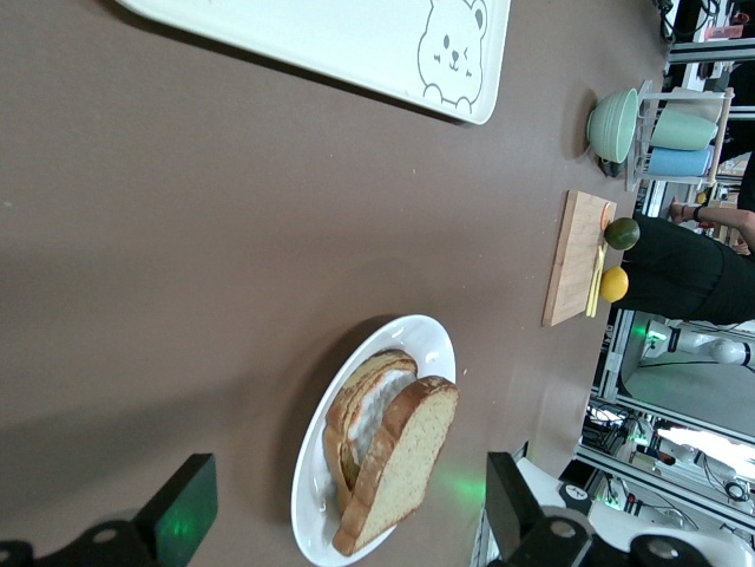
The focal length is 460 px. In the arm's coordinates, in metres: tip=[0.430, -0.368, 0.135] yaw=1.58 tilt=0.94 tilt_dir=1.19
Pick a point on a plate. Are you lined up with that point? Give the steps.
Plate: pixel (418, 336)
Spot straight below the gripper: (160, 346)
Gap right in the picture ≈ 0.211 m
Gap up in the picture ≈ -0.080 m (measured in the arm's xy plane; from this camera angle, the point appears above the landing spot)
Picture right, in the arm's axes = (cos(yaw), sin(yaw)) = (cos(1.58), sin(1.58)) = (-0.009, 1.000)
Picture up, in the arm's axes = (-sin(yaw), cos(yaw)) = (-1.000, -0.009)
Move = gap right * picture right + gap up * picture up = 0.211 * (-0.009, 1.000) + (-0.080) * (-1.000, -0.009) = (0.078, 0.212) m
Target = tip + move = (0.430, -0.368) + (0.078, 0.212) = (0.508, -0.156) m
Distance to move = sqrt(0.078^2 + 0.212^2) = 0.226 m
Lined up (within 0.02 m)? 0.226 >= 0.02, so no
